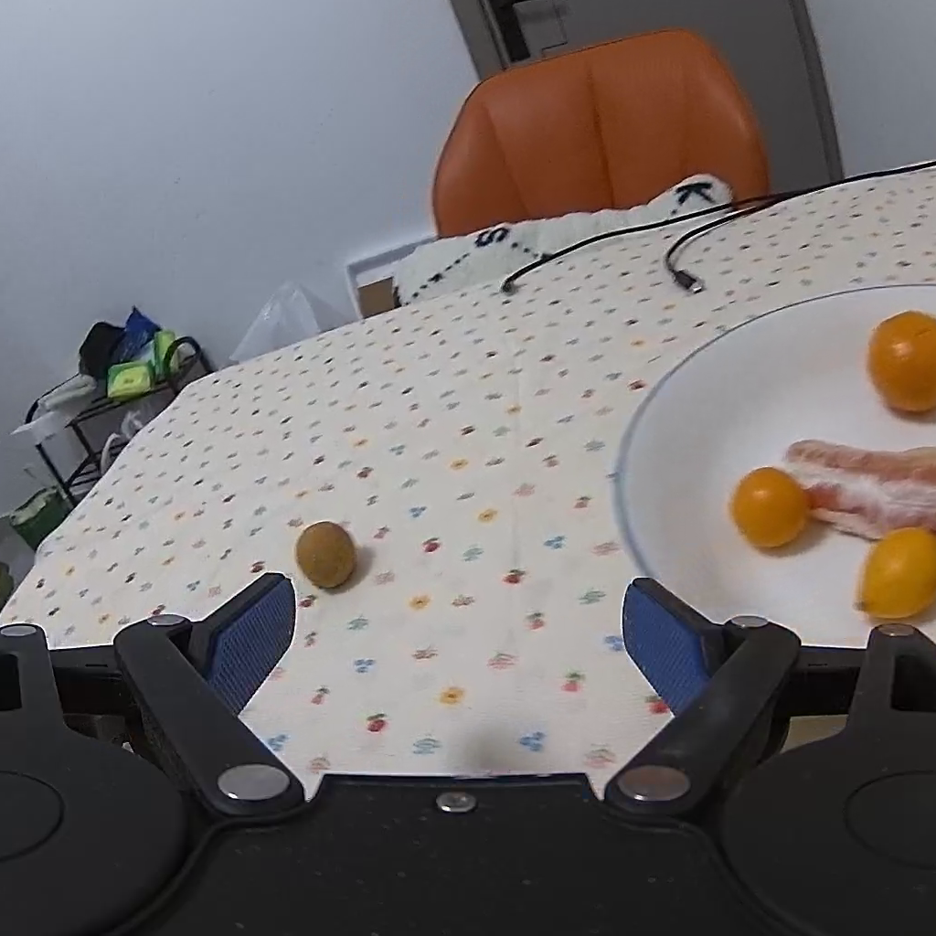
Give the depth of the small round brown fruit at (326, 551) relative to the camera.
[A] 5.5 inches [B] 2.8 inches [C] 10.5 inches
C
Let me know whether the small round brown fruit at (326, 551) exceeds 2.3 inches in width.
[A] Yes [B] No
B
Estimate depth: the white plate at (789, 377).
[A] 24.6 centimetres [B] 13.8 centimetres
A
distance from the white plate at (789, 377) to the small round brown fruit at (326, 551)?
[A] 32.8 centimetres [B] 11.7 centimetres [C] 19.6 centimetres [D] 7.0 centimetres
C
